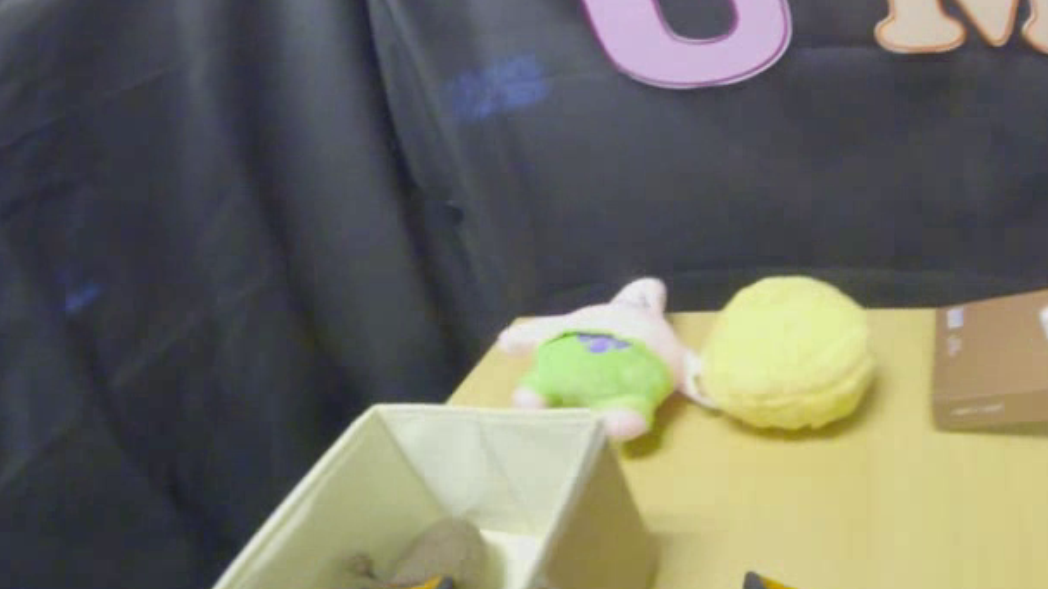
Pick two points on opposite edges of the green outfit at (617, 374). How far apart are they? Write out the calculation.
True size ~ 12.9 cm
Opposite edges: (535, 362), (671, 383)
Apparent size = sqrt((671 - 535)**2 + (383 - 362)**2) = 138 px
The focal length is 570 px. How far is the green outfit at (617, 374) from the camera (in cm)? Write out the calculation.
Distance from the camera = focal length * true size / apparent size = 570 * 12.9 / 138 = 53.3 cm
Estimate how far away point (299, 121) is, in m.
0.66
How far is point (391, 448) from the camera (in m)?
0.41
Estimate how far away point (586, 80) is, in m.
0.69
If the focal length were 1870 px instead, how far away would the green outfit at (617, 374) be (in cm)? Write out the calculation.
Distance from the camera = focal length * true size / apparent size = 1870 * 12.9 / 138 = 174.8 cm
